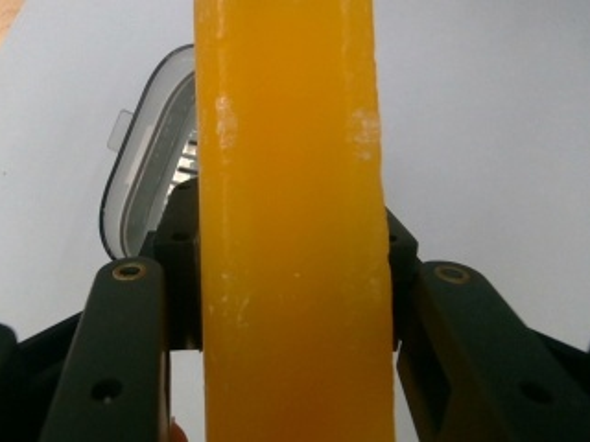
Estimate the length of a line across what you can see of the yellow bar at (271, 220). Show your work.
Actual size ≈ 3.4 cm
Opposite edges: (202, 223), (384, 217)
Apparent size = sqrt((384 - 202)^2 + (223 - 217)^2) = 182 px
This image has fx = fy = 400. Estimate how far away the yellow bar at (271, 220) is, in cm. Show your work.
Depth = focal length * actual size / apparent size = 400 * 3.4 / 182 = 7.5 cm
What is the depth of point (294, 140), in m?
0.074
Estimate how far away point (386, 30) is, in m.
0.247
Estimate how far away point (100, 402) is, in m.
0.050
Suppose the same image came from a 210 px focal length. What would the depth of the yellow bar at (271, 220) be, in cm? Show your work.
Depth = focal length * actual size / apparent size = 210 * 3.4 / 182 = 3.9 cm
